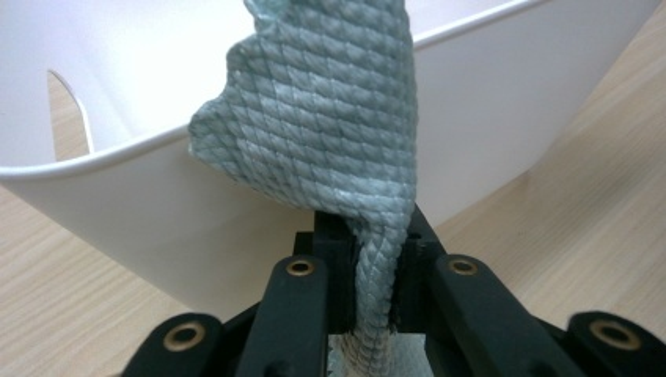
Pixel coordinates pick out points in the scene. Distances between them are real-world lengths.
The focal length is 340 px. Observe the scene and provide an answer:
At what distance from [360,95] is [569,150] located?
9.58 inches

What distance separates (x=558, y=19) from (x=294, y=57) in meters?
0.098

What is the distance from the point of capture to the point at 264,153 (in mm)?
73

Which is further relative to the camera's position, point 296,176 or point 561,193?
point 561,193

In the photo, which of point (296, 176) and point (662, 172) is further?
point (662, 172)

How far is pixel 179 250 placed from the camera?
0.092 meters

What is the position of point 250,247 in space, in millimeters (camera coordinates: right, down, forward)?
(-26, 19, 109)

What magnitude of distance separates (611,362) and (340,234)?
2.06 inches

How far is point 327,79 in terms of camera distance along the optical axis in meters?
0.067

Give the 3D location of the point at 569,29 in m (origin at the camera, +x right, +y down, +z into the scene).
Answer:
(0.088, -0.059, 0.124)

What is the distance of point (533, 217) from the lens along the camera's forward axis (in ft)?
0.713

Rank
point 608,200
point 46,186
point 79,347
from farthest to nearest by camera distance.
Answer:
point 608,200, point 79,347, point 46,186

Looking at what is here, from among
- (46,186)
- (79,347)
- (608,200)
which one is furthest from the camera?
(608,200)

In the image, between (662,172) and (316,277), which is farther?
(662,172)

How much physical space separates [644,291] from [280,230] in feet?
0.691

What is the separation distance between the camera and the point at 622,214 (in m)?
0.214

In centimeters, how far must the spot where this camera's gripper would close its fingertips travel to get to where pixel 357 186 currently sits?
3.6

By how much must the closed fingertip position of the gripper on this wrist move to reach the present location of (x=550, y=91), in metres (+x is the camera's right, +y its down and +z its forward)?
(0.099, -0.055, 0.057)

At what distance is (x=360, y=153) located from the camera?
0.074 meters

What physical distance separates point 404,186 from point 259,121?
0.035 metres

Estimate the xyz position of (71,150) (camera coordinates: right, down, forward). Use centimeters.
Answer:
(-21.6, -3.1, 28.0)

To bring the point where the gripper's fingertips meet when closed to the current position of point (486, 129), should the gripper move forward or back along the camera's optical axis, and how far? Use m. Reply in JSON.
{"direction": "forward", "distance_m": 0.045}

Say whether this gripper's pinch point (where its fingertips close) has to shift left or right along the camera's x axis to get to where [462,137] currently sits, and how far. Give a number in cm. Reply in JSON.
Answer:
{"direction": "right", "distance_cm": 4.5}

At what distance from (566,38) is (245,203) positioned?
13.4cm

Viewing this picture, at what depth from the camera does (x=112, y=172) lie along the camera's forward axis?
68mm

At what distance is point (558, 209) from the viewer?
0.219 metres

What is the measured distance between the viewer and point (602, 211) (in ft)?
0.711
